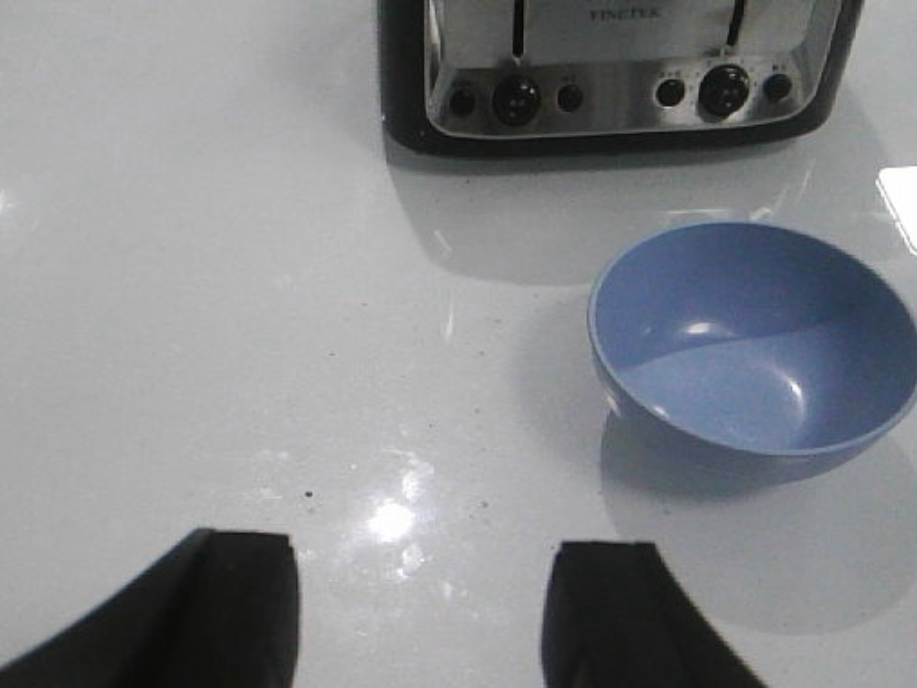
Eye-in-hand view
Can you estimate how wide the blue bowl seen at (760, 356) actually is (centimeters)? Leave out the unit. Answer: 13.2
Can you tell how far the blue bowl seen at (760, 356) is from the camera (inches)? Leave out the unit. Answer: 16.9
